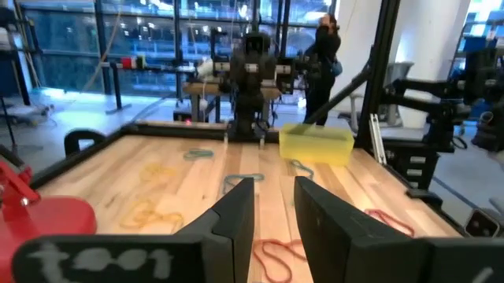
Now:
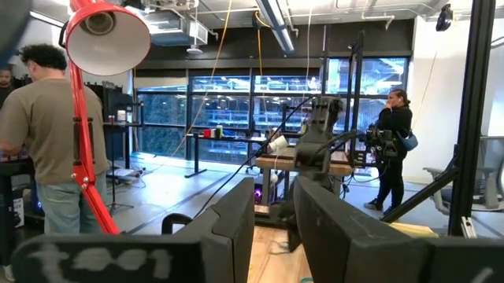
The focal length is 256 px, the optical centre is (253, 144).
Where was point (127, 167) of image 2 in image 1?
[26, 103]
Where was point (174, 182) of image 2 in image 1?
[93, 119]
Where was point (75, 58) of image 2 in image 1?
out of view
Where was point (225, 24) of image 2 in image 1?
out of view
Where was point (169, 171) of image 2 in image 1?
[85, 107]
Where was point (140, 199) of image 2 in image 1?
[51, 139]
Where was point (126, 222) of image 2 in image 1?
[36, 164]
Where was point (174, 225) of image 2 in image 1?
[80, 142]
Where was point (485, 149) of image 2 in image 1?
[392, 77]
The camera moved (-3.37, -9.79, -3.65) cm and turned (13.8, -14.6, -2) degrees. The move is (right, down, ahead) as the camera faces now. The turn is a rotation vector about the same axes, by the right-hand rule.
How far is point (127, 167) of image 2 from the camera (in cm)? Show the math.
Same point in image 1: (26, 103)
Lens distortion: small
Without the rotation = (26, 103) rotated by (-13.8, 14.6, 2) degrees = (125, 161)
Parallax in y = 161 - 167 = -6 px, too small to triangulate
Estimated depth: about 465.1 cm
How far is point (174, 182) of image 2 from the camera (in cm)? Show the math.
Same point in image 1: (93, 119)
Lens distortion: small
Without the rotation = (93, 119) rotated by (-13.8, 14.6, 2) degrees = (172, 177)
Parallax in y = 177 - 182 = -5 px, too small to triangulate
Estimated depth: about 424.2 cm
